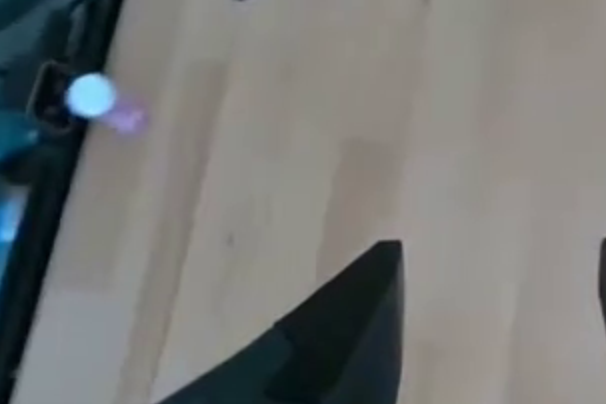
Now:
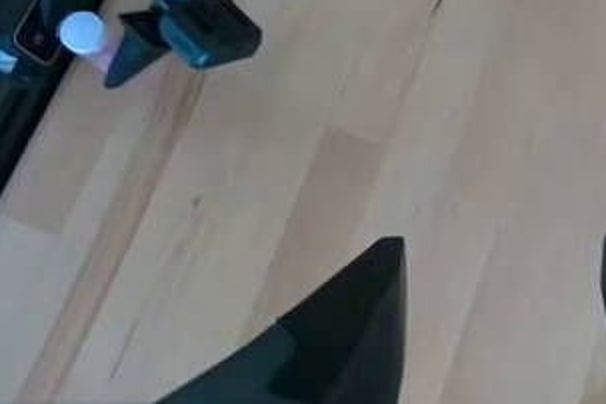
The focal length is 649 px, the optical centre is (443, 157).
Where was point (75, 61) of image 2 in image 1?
[90, 123]
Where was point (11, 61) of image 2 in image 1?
[33, 135]
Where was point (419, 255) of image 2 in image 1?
[457, 246]
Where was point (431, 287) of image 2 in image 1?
[475, 276]
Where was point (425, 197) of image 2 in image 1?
[452, 188]
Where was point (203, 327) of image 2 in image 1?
hidden
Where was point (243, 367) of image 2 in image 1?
on the gripper
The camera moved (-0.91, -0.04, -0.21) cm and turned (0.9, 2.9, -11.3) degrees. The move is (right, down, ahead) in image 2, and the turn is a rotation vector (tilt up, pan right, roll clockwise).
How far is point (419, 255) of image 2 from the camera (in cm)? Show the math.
Same point in image 1: (457, 246)
Lens distortion: small
Without the rotation = (457, 246) rotated by (-0.9, -2.9, 11.3) degrees = (406, 254)
Disparity in x = 406 − 419 = -13 px
Pixels from centre = 406 − 443 = -37 px
Depth = (focal length × move right − pixels from centre × move ahead) / disparity = (649 × (-0.91) − (-37) × (-0.21)) / (-13) = (-590.59 − 7.77) / (-13) = -598.36 / (-13) = 46.0 cm
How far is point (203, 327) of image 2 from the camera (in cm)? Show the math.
Same point in image 1: hidden, so can't triangulate
Estimated depth ≈ 43.7 cm
